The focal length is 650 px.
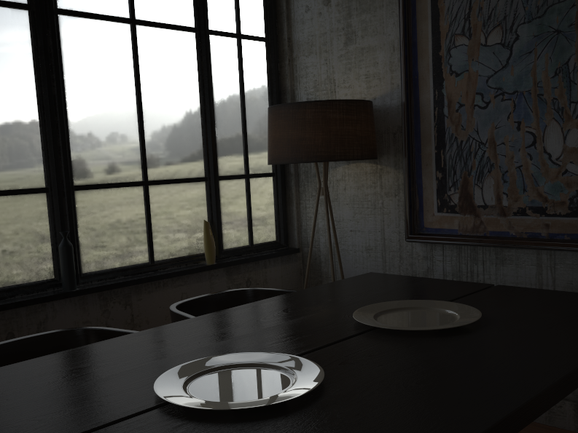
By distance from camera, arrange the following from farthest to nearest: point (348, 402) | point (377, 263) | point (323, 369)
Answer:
point (377, 263), point (323, 369), point (348, 402)

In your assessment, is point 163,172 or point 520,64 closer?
point 520,64

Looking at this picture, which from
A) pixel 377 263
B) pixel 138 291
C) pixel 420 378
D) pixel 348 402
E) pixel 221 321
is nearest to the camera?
pixel 348 402

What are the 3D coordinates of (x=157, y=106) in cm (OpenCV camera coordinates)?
(-88, -73, 434)

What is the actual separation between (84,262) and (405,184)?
6.99ft

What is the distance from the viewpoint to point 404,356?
220cm

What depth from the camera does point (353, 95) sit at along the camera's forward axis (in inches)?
186

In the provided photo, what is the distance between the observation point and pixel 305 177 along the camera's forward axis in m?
5.13

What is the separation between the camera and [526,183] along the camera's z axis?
3830mm

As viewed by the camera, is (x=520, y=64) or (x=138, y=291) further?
(x=138, y=291)

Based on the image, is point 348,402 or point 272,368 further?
point 272,368

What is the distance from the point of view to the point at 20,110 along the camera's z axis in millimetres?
3676

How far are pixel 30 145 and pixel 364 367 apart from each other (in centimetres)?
253

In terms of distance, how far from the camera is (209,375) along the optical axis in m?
2.09

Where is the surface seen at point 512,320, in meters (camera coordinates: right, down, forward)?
(0.90, 0.42, 2.60)

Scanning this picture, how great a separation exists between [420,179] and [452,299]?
1.44m

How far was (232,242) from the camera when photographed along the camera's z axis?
15.9 feet

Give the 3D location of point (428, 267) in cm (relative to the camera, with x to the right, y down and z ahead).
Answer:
(96, 35, 442)

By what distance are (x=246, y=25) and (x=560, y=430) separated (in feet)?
11.5

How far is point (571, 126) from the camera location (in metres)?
3.63

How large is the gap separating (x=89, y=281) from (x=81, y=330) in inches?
44.1

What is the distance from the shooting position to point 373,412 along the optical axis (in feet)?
5.63

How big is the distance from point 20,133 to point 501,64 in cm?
282
